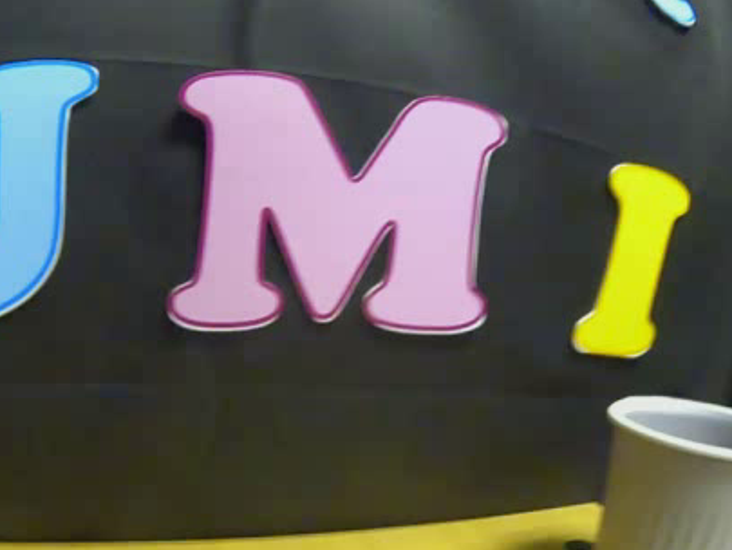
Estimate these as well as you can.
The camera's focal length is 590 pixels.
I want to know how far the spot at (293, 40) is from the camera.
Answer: 20.8 in.
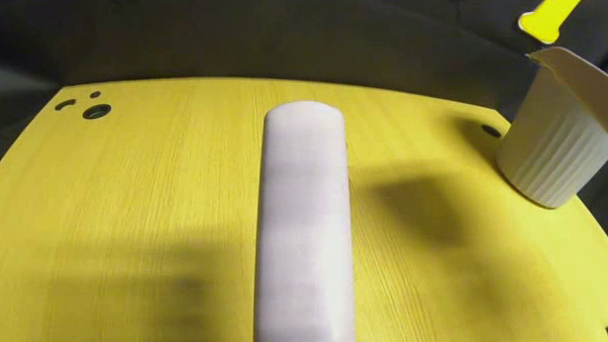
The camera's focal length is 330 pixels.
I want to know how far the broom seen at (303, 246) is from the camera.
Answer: 4.5 in.
